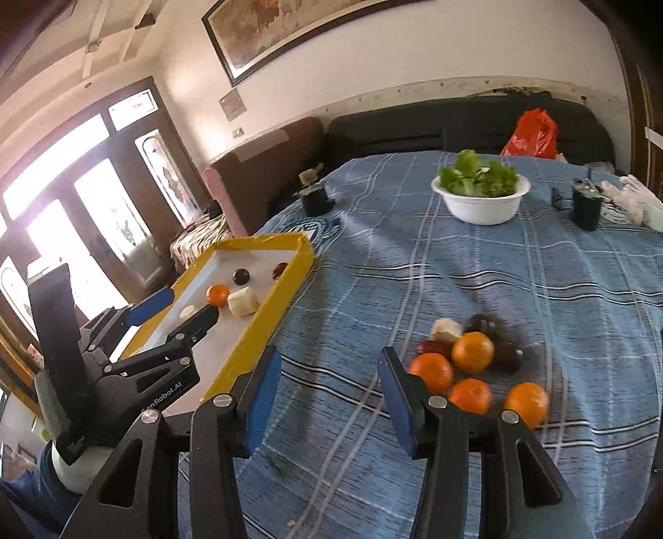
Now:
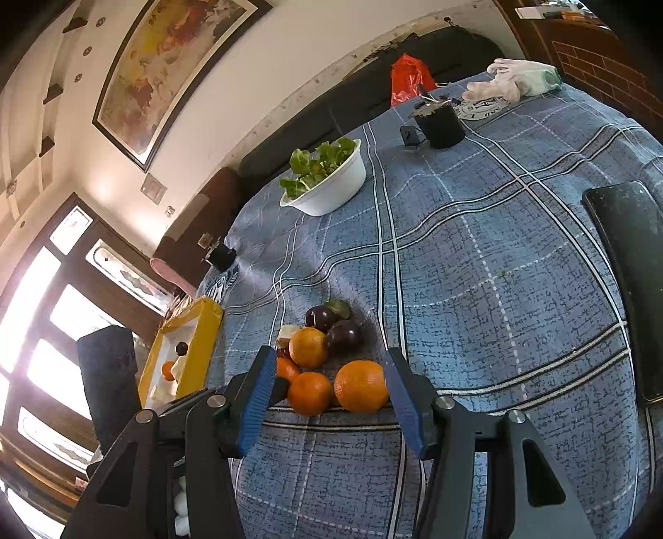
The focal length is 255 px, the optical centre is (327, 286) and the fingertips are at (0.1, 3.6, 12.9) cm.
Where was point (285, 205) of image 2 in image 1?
[437, 192]
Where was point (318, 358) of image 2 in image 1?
[483, 366]
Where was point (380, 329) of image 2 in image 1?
[544, 361]
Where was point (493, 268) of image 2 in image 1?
[611, 350]
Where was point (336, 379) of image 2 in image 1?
[512, 395]
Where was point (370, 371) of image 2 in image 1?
[542, 395]
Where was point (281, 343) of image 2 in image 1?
[438, 337]
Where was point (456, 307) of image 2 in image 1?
[585, 366]
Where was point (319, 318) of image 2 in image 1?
[487, 327]
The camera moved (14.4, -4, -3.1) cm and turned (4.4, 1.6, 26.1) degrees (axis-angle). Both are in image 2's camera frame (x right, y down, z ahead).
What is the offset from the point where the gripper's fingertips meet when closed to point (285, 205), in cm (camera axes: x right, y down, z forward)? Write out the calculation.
Match in image 1: (437, 192)
Lens distortion: too large to triangulate
Depth by eye ≈ 34.0 cm
Right of the camera ≈ -5.9 cm
Down from the camera ≈ -11.3 cm
Offset = (right, down, depth) - fingertips = (-5.9, -11.3, 34.0) - (0.1, 3.6, 12.9) = (-6.0, -14.9, 21.1) cm
Would the fingertips close on that exact spot? no
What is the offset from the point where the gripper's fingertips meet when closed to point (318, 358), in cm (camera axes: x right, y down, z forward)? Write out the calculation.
Match in image 1: (483, 366)
Lens distortion: too large to triangulate
Depth by eye ≈ 19.8 cm
Right of the camera = (x - centre x) · depth / focal length = (318 - 327) · 19.8 / 255 = -0.7 cm
Down from the camera = (y - centre y) · depth / focal length = (358 - 286) · 19.8 / 255 = 5.6 cm
Offset = (right, down, depth) - fingertips = (-0.7, 5.6, 19.8) - (0.1, 3.6, 12.9) = (-0.8, 2.0, 6.9) cm
Would the fingertips close on that exact spot? no
